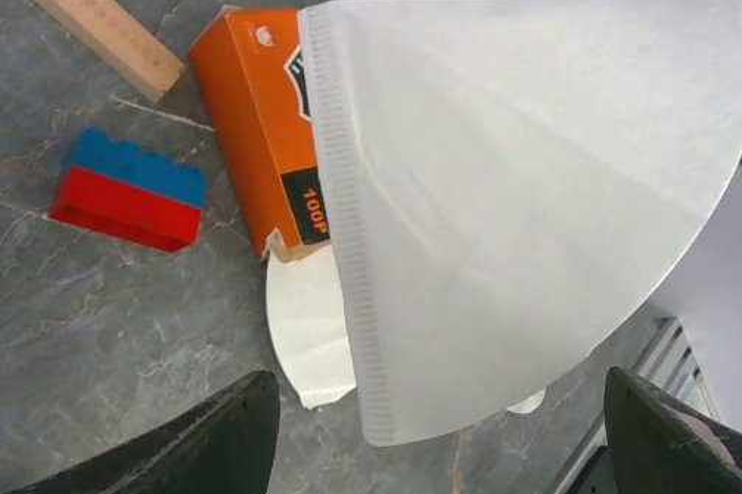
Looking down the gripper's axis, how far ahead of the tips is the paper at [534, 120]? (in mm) 49
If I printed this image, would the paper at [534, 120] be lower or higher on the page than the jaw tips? higher
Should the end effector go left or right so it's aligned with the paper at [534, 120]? right
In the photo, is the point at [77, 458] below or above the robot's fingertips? below
